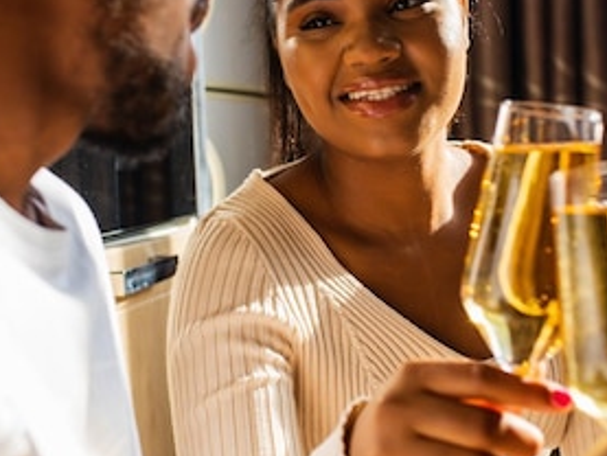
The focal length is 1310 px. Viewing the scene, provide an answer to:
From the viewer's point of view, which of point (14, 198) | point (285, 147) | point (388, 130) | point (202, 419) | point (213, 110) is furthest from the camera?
point (213, 110)

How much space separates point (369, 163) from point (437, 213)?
0.31ft

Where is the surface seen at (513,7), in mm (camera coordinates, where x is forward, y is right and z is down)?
(2767, 450, -471)

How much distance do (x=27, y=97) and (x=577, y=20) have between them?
2.28 meters

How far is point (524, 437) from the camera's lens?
0.69m

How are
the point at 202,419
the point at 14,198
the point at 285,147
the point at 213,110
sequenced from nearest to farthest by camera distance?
the point at 14,198, the point at 202,419, the point at 285,147, the point at 213,110

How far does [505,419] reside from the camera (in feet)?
2.24

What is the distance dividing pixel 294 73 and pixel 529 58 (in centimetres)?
146

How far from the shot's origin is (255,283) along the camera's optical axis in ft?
3.87

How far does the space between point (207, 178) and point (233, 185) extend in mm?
251

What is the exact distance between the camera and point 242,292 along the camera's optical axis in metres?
1.17

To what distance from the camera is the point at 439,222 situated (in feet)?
4.47

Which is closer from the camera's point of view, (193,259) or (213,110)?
(193,259)

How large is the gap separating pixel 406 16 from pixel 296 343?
36 centimetres

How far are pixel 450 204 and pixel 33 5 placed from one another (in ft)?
2.72

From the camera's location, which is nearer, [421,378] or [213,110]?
[421,378]

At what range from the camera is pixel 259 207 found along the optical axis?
1.27 m

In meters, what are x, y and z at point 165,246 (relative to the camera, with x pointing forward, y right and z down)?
(1.90, -0.20, 0.03)

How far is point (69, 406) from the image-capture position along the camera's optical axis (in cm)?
66

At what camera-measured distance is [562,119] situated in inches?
28.7

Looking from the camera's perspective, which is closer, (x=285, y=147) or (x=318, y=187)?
(x=318, y=187)

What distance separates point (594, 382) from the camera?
0.64 meters

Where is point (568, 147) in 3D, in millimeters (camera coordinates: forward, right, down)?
(718, 147, -44)
